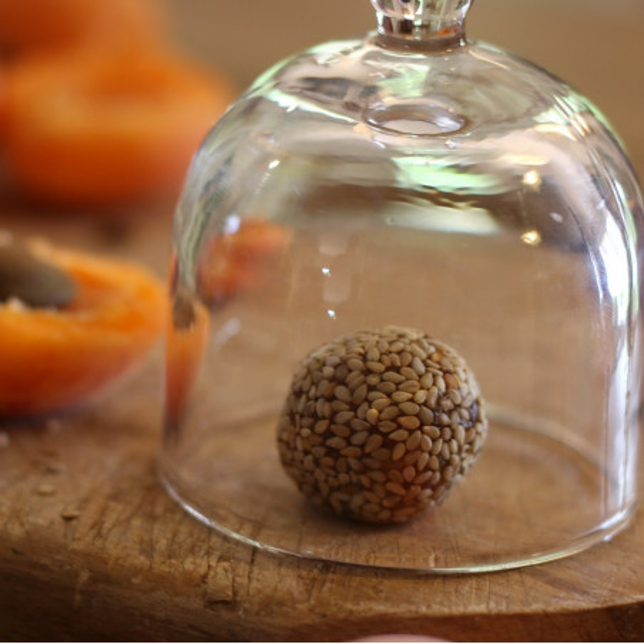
depth from camera for the sesame seed coated ball at column 381, row 423
(Unit: metres)
=> 0.263
What's the actual width across the sesame seed coated ball at column 381, row 423 in metres?
=> 0.028
